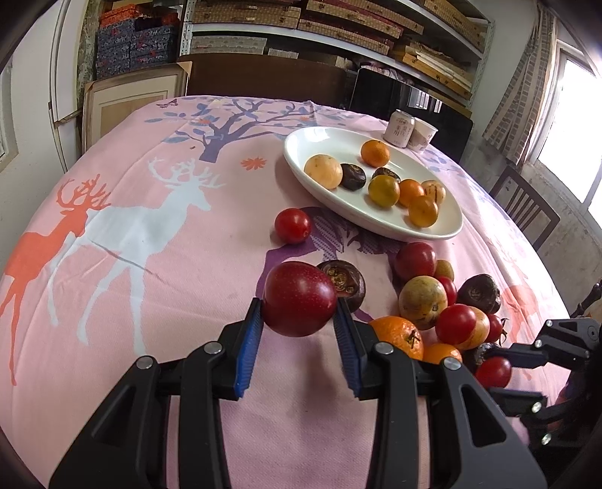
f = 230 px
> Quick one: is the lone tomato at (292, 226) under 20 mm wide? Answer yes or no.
no
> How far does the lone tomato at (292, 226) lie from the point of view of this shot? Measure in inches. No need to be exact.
7 in
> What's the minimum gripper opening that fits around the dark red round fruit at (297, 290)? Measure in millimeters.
35 mm
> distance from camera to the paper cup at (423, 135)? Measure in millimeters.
480 mm
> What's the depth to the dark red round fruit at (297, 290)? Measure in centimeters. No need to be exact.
10 cm
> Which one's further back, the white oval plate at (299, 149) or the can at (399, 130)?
the can
